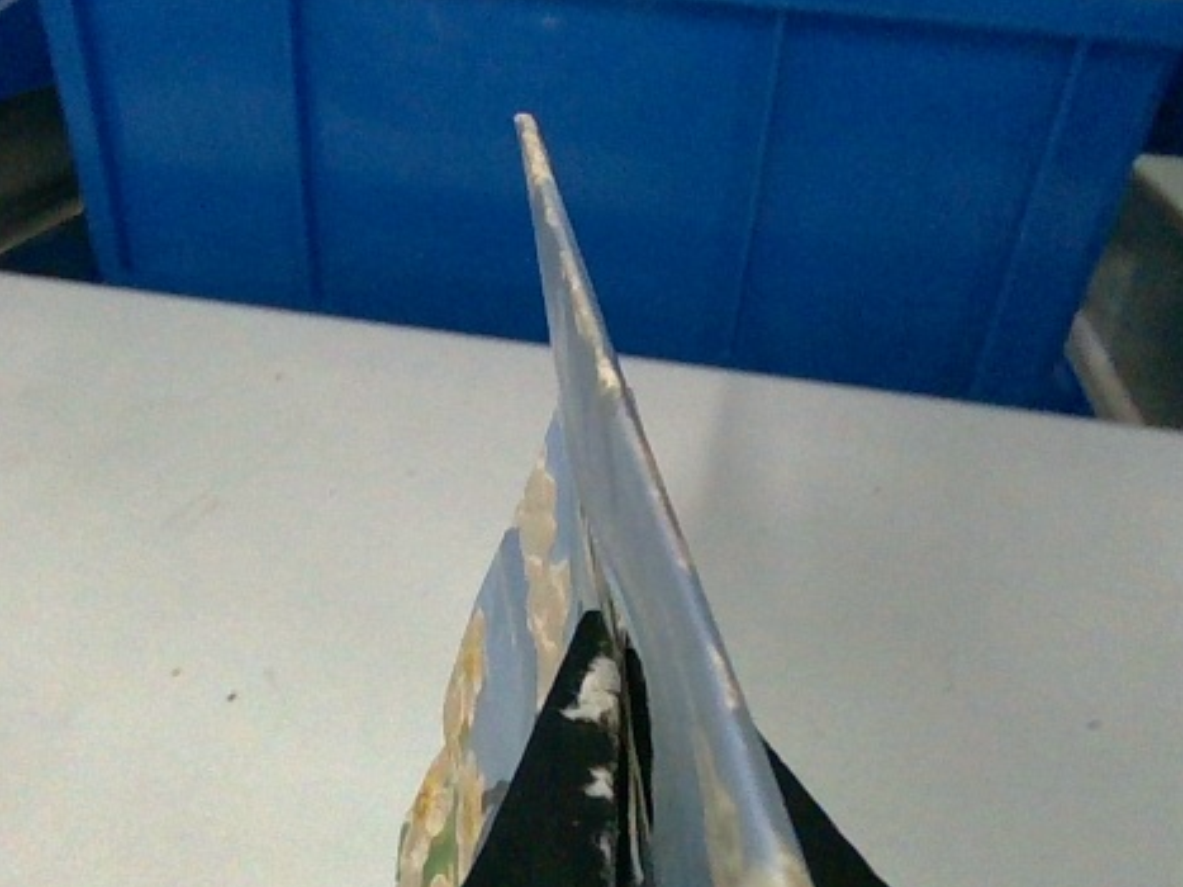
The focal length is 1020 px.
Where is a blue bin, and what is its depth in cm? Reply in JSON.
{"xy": [657, 122], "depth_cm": 38.6}
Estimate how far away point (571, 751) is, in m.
0.08
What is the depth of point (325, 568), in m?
0.30
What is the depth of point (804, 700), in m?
0.27
